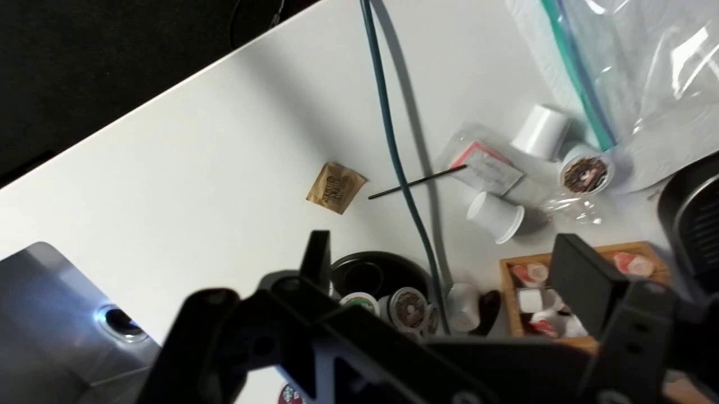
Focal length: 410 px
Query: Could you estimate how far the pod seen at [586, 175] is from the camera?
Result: Approx. 40.0 cm.
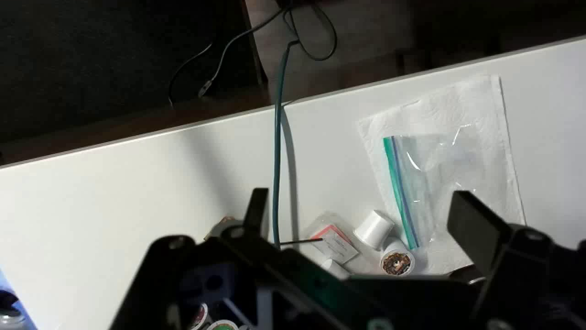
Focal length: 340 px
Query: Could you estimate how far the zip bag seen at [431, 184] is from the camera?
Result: Approx. 48.5 cm.
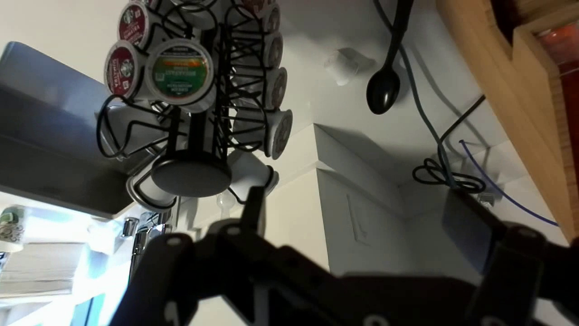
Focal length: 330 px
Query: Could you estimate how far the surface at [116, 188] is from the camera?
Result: Approx. 112.1 cm.
